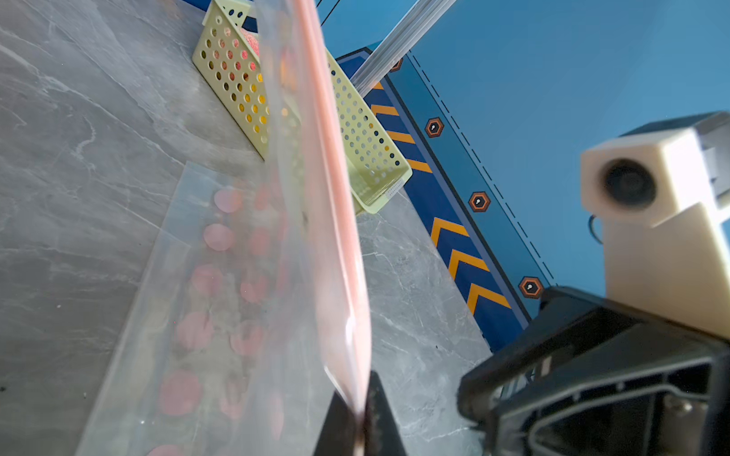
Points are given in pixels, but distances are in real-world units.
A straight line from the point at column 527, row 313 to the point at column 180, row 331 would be 64.2 cm long.
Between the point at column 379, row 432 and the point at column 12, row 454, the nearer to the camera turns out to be the point at column 379, row 432.
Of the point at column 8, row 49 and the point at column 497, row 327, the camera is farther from the point at column 497, row 327.
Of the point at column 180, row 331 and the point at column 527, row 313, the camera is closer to the point at column 180, row 331.
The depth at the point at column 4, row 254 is 17.6 cm.
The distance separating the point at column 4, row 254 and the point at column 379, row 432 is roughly 24.3 cm.
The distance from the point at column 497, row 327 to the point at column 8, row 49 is 80.0 cm.
